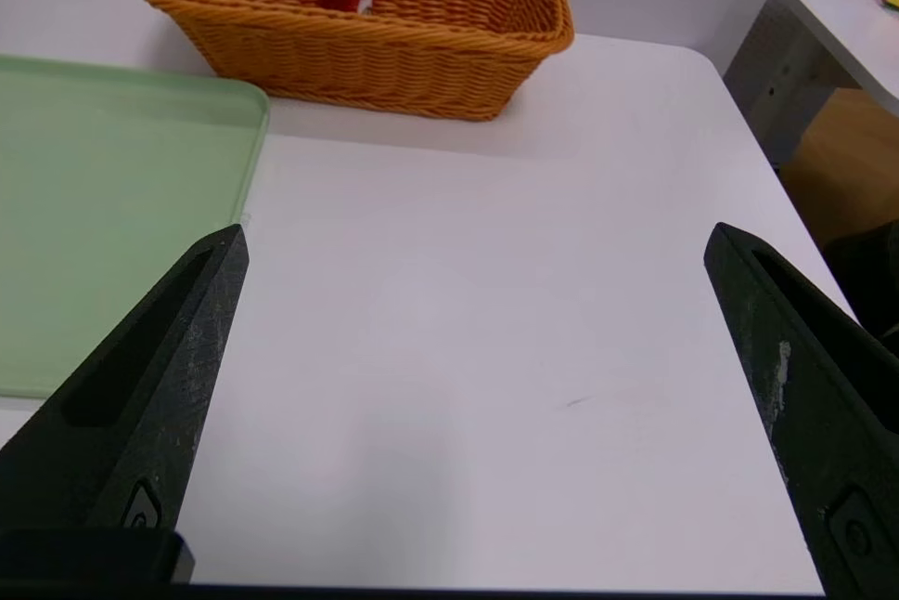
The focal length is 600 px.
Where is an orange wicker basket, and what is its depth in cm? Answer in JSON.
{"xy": [436, 58], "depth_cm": 40.9}
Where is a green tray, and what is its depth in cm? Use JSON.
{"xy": [32, 176], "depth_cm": 37.5}
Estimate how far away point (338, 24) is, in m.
0.380
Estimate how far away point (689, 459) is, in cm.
30.6
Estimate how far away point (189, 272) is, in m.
0.101
